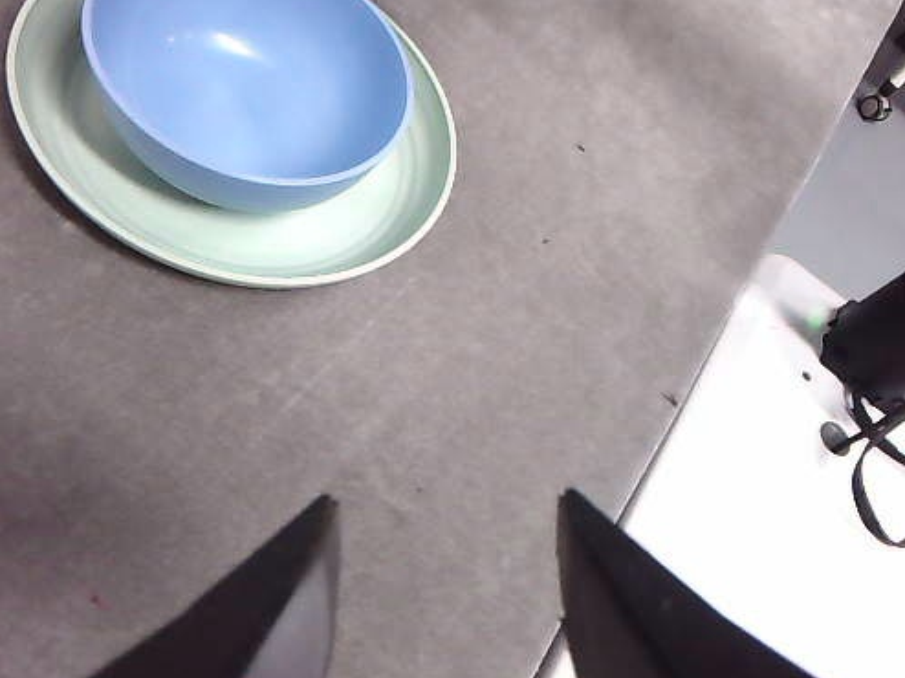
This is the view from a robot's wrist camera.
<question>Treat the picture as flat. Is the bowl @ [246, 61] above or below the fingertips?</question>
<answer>above</answer>
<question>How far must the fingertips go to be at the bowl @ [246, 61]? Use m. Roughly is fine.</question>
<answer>about 0.34 meters</answer>
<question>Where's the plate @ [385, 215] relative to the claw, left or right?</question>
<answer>left</answer>
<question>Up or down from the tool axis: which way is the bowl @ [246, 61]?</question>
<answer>up</answer>
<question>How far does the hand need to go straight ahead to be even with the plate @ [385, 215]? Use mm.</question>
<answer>about 294 millimeters</answer>
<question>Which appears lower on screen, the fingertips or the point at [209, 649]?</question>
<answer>the point at [209, 649]</answer>
